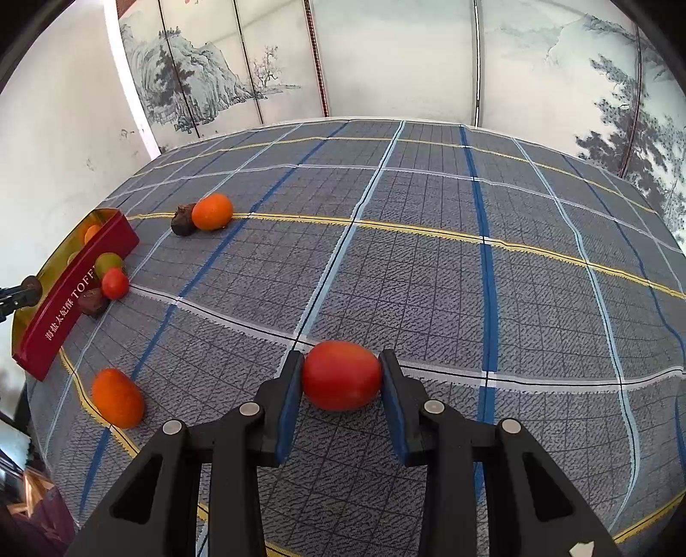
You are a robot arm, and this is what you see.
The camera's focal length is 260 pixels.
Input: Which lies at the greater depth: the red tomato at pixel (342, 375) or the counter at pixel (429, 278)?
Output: The counter
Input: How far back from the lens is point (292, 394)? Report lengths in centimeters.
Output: 8.5 cm
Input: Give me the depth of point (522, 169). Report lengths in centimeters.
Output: 25.4 cm
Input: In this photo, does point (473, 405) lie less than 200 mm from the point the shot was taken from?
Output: Yes
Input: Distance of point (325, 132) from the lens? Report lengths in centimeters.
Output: 39.1 cm
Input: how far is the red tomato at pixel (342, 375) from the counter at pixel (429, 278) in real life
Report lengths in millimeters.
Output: 93 mm
